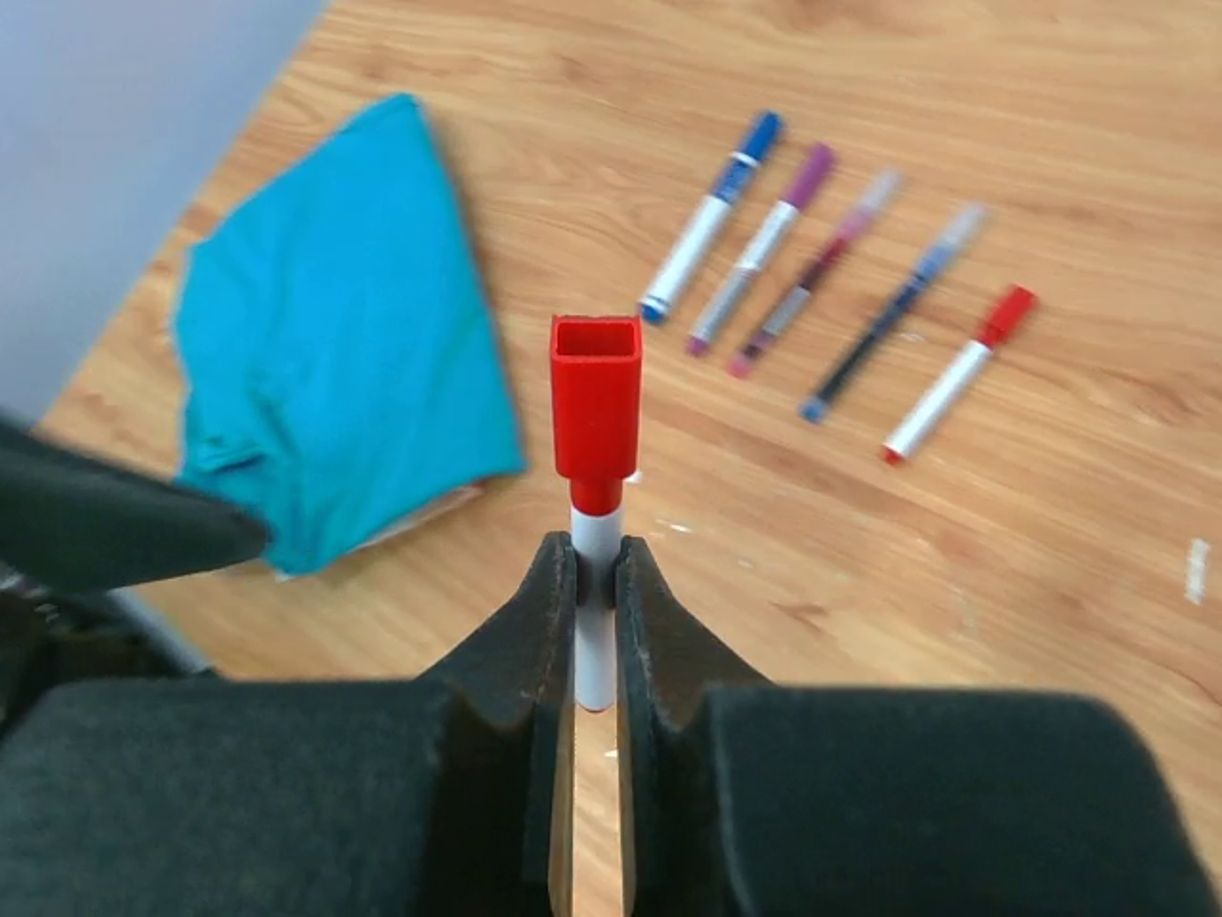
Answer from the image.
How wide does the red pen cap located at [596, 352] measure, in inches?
0.5in
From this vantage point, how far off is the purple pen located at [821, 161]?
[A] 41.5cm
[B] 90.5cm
A
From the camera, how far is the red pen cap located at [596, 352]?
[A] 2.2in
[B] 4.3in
B
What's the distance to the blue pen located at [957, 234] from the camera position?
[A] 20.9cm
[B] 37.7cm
B
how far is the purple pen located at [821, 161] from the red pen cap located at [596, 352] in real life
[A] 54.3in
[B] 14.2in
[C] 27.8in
B
